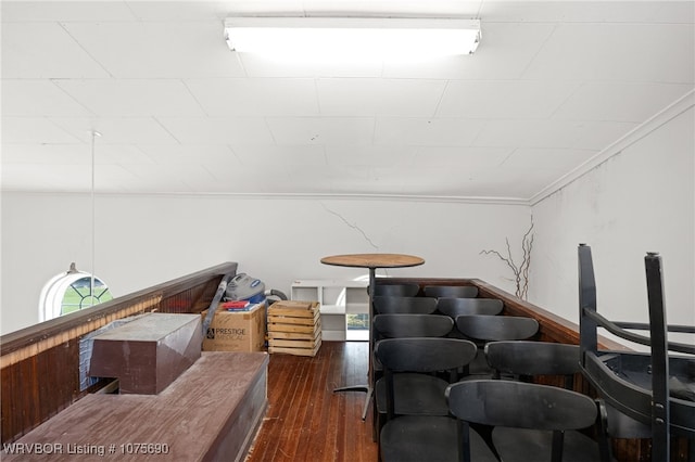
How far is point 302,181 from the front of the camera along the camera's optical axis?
4.16 m

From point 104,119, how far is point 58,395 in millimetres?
2349

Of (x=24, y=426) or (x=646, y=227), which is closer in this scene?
(x=24, y=426)

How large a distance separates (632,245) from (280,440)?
331cm

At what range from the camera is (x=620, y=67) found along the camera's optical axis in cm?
212

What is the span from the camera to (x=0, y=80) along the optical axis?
2.27m

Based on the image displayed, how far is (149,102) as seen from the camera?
8.27 feet

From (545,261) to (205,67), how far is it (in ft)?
14.5

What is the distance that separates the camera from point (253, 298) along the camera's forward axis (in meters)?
4.14

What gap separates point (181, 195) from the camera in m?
4.77

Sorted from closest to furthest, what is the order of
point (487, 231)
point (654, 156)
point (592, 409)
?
point (592, 409) → point (654, 156) → point (487, 231)

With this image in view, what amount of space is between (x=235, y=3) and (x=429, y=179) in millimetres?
2812

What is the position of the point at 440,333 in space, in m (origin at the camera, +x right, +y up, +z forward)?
(0.57, -0.63, 2.04)

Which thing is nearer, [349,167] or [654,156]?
[654,156]

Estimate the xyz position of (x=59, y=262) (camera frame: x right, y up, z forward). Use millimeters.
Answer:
(-4204, -467, 4812)

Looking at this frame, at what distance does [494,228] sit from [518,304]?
2.47 m

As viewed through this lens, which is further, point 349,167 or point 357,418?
point 349,167

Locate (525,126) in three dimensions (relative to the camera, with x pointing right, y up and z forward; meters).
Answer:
(1.50, 0.89, 2.79)

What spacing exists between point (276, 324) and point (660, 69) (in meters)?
3.85

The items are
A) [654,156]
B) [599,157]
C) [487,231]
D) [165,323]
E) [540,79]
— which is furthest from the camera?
[487,231]

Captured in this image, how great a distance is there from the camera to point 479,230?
4.74 m

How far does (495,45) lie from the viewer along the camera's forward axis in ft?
6.42

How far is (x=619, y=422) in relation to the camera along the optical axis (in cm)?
103
